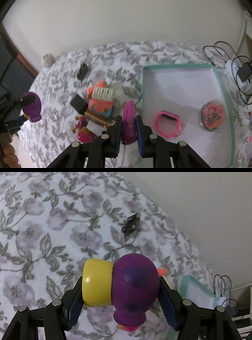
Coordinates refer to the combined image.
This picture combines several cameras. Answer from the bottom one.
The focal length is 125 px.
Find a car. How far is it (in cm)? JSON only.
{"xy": [131, 226], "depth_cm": 30.1}
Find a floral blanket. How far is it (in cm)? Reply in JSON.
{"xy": [20, 229], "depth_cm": 20.4}
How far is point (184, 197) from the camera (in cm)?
38.9
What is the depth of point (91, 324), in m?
0.20
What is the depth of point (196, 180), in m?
0.33
